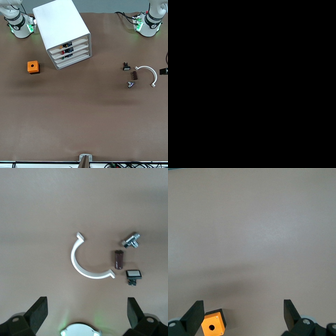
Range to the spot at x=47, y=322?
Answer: 0.666 metres
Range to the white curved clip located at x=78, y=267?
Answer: 0.481 metres
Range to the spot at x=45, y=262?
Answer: 0.505 metres
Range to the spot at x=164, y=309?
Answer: 0.546 metres
